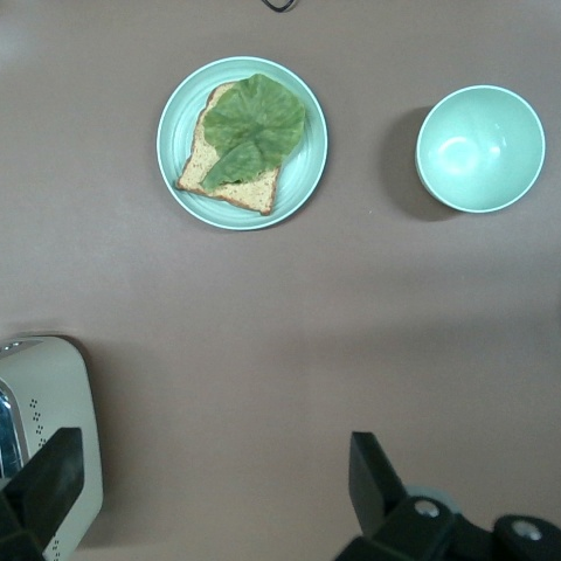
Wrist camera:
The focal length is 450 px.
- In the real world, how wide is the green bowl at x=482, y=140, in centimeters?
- Around 13.4 cm.
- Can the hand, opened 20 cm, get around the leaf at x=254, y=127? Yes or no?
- Yes.
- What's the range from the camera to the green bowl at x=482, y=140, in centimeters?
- Around 52.4 cm.
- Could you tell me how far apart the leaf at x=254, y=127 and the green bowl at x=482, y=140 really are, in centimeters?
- Around 26.6 cm.
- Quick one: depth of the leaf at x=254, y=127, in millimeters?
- Around 528 mm.
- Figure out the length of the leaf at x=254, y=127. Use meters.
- Around 0.150 m.
